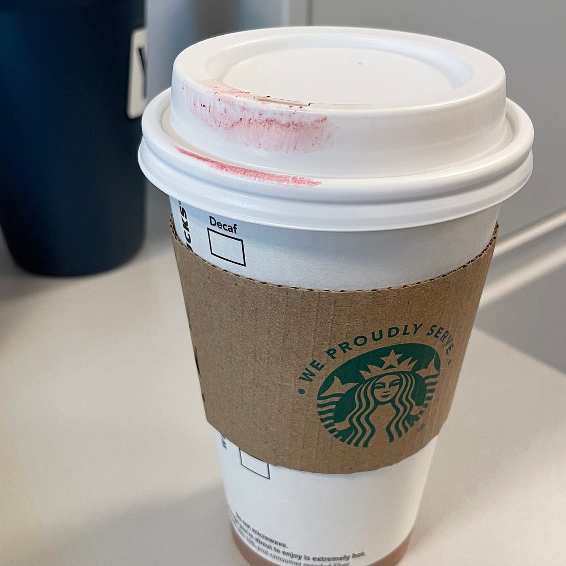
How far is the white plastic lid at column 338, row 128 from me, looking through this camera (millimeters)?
Its depth is about 209 millimeters.

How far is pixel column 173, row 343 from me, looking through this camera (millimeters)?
Its depth is about 404 millimeters.

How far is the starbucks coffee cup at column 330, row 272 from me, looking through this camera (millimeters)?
Its depth is about 222 millimeters.

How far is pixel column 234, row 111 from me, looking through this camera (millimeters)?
Its depth is about 215 millimeters.

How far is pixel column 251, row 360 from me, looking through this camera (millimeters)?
Its depth is about 242 millimeters.

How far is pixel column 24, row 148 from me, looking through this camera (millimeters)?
Its depth is about 398 millimeters.

